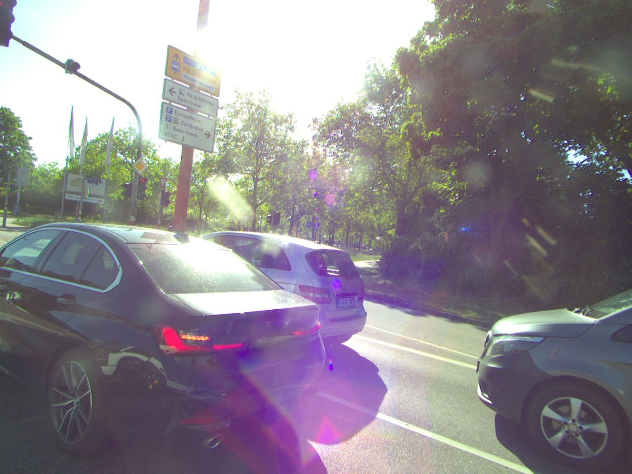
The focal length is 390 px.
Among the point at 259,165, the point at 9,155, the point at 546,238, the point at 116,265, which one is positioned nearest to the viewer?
the point at 116,265

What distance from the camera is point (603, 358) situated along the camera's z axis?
3182mm

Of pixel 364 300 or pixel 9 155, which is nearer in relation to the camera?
pixel 364 300

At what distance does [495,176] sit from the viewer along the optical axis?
11.8m

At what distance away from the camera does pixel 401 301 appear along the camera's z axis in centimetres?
1270

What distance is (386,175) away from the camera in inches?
1322

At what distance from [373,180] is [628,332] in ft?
83.6

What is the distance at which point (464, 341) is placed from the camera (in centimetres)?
813

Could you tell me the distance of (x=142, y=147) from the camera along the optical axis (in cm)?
3977

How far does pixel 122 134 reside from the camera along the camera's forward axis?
4022 centimetres

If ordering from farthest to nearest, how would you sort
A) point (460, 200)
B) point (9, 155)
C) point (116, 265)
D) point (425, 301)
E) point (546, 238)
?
point (9, 155) > point (546, 238) > point (460, 200) > point (425, 301) > point (116, 265)

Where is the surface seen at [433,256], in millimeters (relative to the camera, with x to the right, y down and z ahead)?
(4580, 723, 15183)

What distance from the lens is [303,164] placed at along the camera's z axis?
3610 cm

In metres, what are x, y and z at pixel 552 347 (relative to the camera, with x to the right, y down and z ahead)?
(2.08, 0.94, 3.39)

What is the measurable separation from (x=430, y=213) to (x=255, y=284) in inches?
547

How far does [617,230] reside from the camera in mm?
13517

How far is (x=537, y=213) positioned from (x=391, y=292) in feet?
21.9

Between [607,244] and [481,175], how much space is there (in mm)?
5266

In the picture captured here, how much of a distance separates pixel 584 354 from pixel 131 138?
43426 millimetres

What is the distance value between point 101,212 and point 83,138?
38.4 m

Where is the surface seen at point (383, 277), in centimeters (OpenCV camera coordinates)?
(329, 190, 1896)

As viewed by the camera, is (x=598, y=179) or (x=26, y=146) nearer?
(x=598, y=179)

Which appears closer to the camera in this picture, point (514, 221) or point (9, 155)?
point (514, 221)
